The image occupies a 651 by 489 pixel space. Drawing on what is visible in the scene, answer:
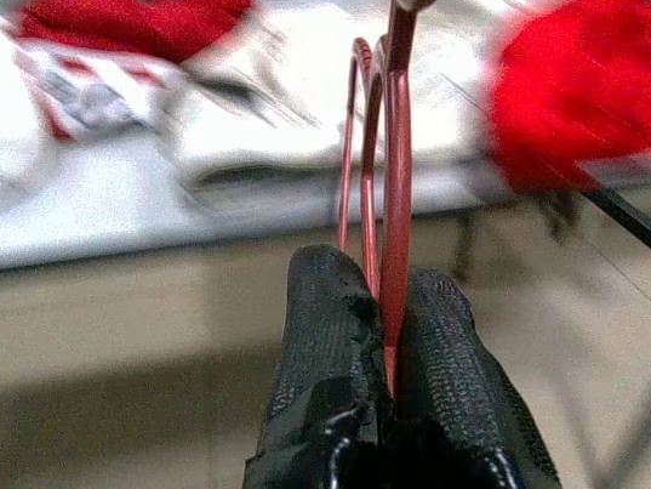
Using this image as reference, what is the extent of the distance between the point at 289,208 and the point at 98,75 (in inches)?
7.53

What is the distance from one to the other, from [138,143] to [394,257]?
346mm

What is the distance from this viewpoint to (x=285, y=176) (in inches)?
11.34

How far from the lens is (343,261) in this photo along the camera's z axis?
0.082 meters

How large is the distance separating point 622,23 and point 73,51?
0.398 metres

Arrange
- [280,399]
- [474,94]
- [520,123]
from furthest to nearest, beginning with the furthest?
[474,94], [520,123], [280,399]

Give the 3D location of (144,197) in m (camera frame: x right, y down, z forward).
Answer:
(-0.112, -0.029, 0.308)

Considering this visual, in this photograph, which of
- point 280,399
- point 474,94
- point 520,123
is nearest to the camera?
point 280,399

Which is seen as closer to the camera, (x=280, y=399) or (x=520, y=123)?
(x=280, y=399)

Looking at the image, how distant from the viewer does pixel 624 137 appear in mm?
288

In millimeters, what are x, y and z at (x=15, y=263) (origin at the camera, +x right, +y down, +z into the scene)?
(-163, 10, 263)

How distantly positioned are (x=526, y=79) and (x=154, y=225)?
0.238 meters

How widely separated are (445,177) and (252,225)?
128 millimetres

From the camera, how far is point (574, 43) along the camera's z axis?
320 mm

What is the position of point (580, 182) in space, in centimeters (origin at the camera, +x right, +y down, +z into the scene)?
(14.8, -3.6, 27.9)

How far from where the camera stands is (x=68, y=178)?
33.1 cm

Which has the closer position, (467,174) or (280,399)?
(280,399)

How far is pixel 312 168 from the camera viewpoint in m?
0.287

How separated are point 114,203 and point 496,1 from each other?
0.330m

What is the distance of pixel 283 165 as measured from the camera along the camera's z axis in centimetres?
27.9

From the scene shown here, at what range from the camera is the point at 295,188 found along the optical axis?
290 mm

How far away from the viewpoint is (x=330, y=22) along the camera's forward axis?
0.484 m

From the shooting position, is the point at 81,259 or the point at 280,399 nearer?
the point at 280,399
